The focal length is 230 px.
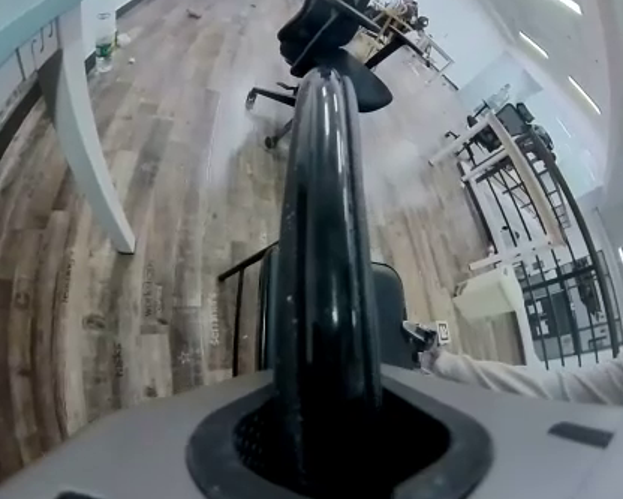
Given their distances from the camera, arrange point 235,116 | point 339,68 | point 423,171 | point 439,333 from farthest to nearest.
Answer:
point 423,171, point 235,116, point 339,68, point 439,333

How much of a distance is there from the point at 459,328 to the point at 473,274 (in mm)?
629

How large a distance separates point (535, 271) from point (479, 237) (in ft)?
2.430

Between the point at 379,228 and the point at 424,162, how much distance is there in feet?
4.053

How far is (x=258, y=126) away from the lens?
1.161 metres

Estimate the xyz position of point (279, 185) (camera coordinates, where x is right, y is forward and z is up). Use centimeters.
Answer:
(-15.9, 107.9, 31.3)

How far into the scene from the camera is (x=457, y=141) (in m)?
1.782

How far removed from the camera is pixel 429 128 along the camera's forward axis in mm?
2521

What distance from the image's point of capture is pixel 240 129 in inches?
43.20

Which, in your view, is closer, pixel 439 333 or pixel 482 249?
pixel 439 333

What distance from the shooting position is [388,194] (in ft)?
4.880

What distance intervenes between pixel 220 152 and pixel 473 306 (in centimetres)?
178.9

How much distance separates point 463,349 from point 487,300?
1.288 feet

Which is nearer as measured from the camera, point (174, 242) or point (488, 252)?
point (174, 242)

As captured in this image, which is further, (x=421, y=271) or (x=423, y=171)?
(x=423, y=171)

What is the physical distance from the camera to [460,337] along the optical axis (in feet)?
4.307

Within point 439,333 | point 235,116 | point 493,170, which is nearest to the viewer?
point 439,333

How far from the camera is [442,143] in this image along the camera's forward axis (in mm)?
2573

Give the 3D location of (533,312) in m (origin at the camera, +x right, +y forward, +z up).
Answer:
(2.396, 1.738, -0.683)

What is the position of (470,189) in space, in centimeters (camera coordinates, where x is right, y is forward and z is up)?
(193.9, 233.6, 75.4)

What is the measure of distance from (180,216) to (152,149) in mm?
362

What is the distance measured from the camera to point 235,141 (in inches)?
41.51

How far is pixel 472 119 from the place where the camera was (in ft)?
7.851
